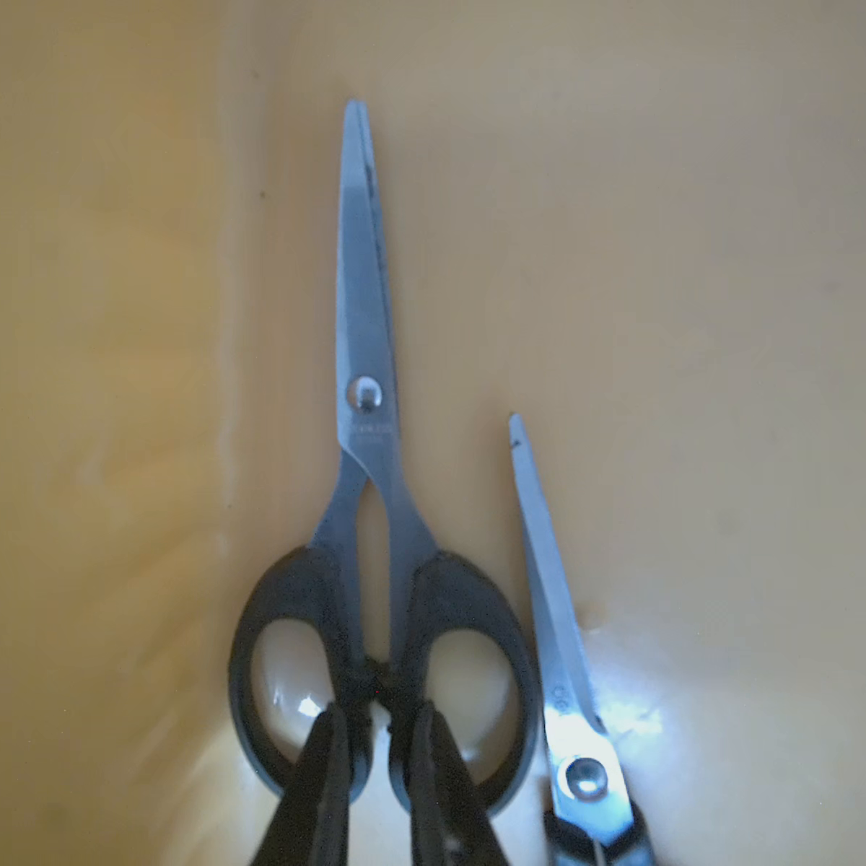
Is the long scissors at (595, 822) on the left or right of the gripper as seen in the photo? right
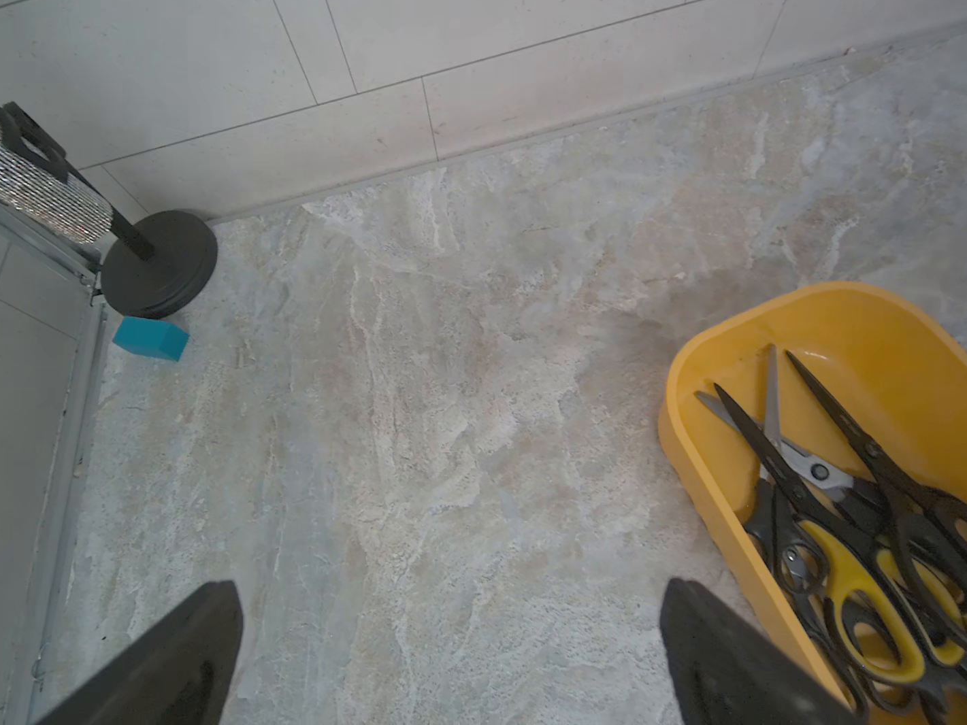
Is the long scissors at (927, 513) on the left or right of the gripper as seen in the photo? right
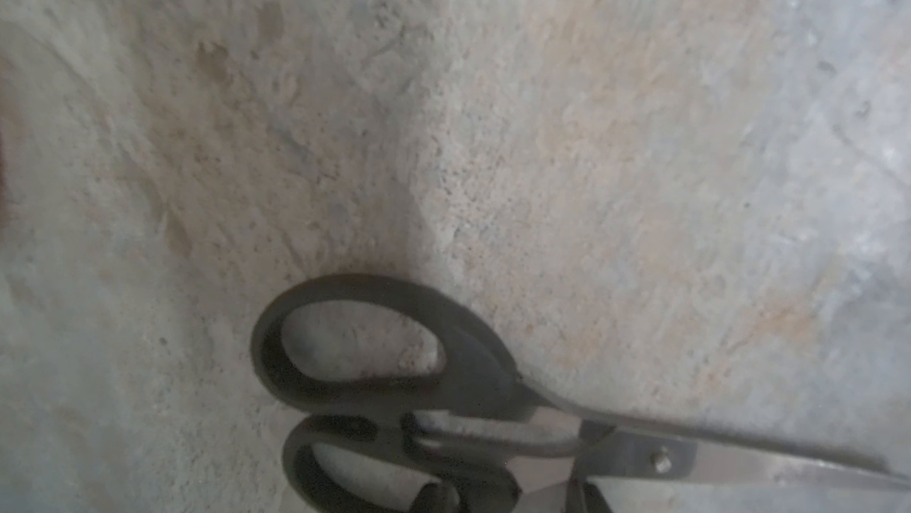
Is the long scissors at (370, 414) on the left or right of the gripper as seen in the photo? left
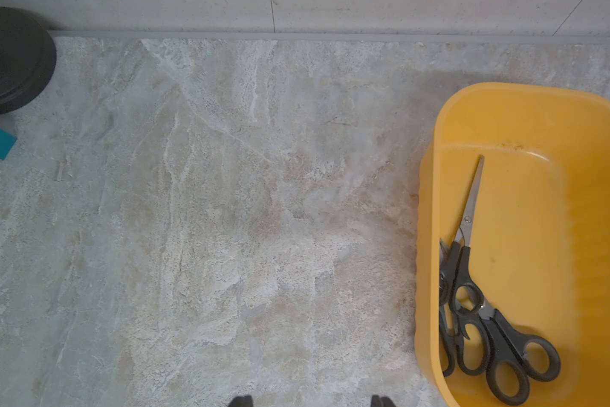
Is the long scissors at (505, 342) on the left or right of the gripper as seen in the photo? right
